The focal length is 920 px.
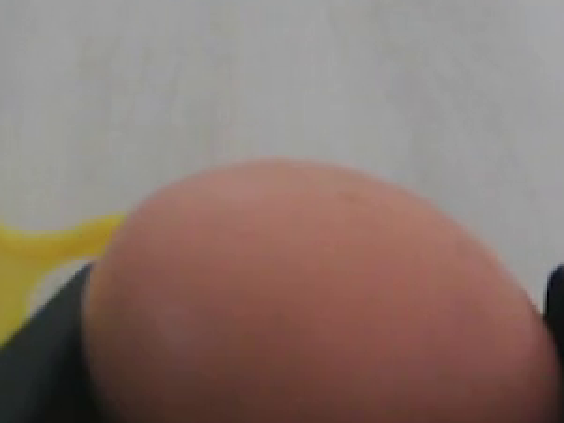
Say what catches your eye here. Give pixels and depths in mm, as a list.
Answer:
- brown egg (328, 369): 96 mm

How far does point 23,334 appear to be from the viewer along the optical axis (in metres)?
0.102

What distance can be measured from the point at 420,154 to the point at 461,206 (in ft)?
0.049

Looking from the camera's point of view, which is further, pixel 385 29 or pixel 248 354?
pixel 385 29

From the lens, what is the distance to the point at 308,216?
10.5 cm

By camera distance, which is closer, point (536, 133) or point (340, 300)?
point (340, 300)

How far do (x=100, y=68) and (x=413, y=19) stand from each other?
7.3 centimetres

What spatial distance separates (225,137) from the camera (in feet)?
0.653

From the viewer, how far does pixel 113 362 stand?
0.339ft

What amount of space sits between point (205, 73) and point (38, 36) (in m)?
0.041

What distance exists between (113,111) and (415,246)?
0.115 meters

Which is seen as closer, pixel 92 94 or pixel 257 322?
pixel 257 322

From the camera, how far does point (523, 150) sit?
0.634ft

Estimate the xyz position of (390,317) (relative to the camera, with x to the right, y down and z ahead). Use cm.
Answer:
(1.1, 1.1, 9.8)

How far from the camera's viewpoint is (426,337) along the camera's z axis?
98 millimetres

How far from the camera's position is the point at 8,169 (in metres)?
0.198

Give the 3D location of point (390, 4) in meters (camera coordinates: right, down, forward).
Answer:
(0.026, -0.050, 0.217)

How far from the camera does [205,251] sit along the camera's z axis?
0.336 ft
